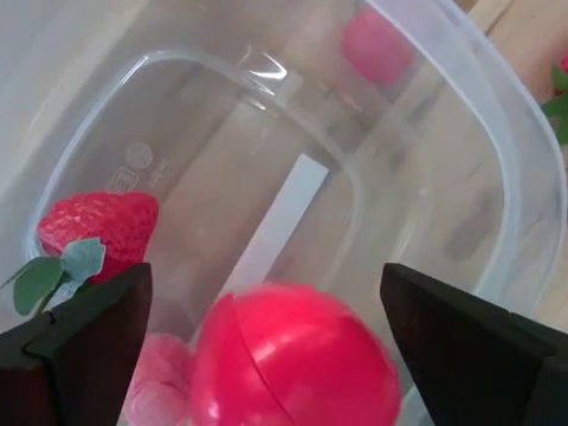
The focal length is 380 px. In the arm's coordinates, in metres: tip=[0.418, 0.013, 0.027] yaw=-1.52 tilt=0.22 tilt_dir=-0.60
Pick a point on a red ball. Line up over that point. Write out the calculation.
Red ball: at (291, 354)
Going straight down, the gripper lands at: (276, 283)
Error right in the picture ~ -0.001 m
Error up in the picture ~ -0.010 m
Picture right, in the arm's axes = (cos(yaw), sin(yaw)) = (cos(-1.52), sin(-1.52)) = (0.051, -0.999)
Picture up, in the arm's axes = (-sin(yaw), cos(yaw)) = (0.999, 0.051)
Move = error right * picture right + error up * picture up = -0.001 * (0.051, -0.999) + (-0.010) * (0.999, 0.051) = (-0.010, 0.000) m
Goal = tip + move = (0.418, 0.013) + (-0.010, 0.000) = (0.408, 0.013) m
Distance to move = sqrt((-0.010)**2 + 0.000**2) = 0.010 m
Lined up before the move (within 0.02 m)? 0.010 < 0.02, so yes
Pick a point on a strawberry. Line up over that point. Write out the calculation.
Strawberry: at (102, 231)
Going straight down, the gripper lands at: (276, 283)
Error right in the picture ~ -0.047 m
Error up in the picture ~ 0.016 m
Picture right, in the arm's axes = (cos(yaw), sin(yaw)) = (cos(-1.52), sin(-1.52)) = (0.051, -0.999)
Picture up, in the arm's axes = (-sin(yaw), cos(yaw)) = (0.999, 0.051)
Move = error right * picture right + error up * picture up = -0.047 * (0.051, -0.999) + 0.016 * (0.999, 0.051) = (0.014, 0.048) m
Goal = tip + move = (0.418, 0.013) + (0.014, 0.048) = (0.432, 0.061) m
Distance to move = sqrt(0.014**2 + 0.048**2) = 0.050 m
Lined up before the move (within 0.02 m)? 0.050 >= 0.02, so no
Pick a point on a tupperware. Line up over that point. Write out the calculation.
Tupperware: at (451, 141)
Going straight down, the gripper lands at: (276, 283)
Error right in the picture ~ 0.079 m
Error up in the picture ~ 0.041 m
Picture right, in the arm's axes = (cos(yaw), sin(yaw)) = (cos(-1.52), sin(-1.52)) = (0.051, -0.999)
Picture up, in the arm's axes = (-sin(yaw), cos(yaw)) = (0.999, 0.051)
Move = error right * picture right + error up * picture up = 0.079 * (0.051, -0.999) + 0.041 * (0.999, 0.051) = (0.045, -0.077) m
Goal = tip + move = (0.418, 0.013) + (0.045, -0.077) = (0.463, -0.064) m
Distance to move = sqrt(0.045**2 + (-0.077)**2) = 0.089 m
Lined up before the move (within 0.02 m)? 0.089 >= 0.02, so no
